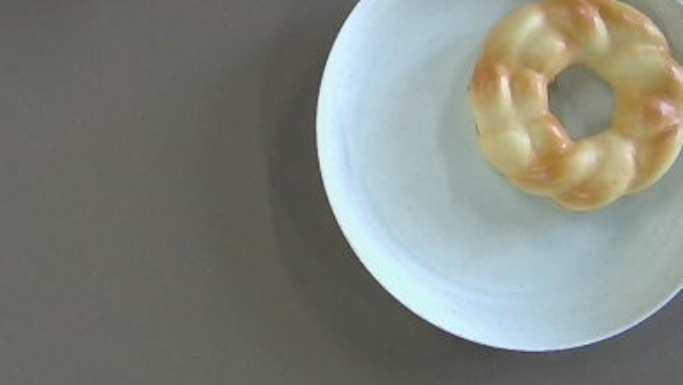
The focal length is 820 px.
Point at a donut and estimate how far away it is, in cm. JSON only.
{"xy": [560, 32], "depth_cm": 37.8}
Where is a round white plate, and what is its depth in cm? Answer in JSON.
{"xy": [506, 269], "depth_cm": 38.1}
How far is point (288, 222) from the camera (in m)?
0.385
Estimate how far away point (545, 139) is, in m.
0.369
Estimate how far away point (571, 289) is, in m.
0.379
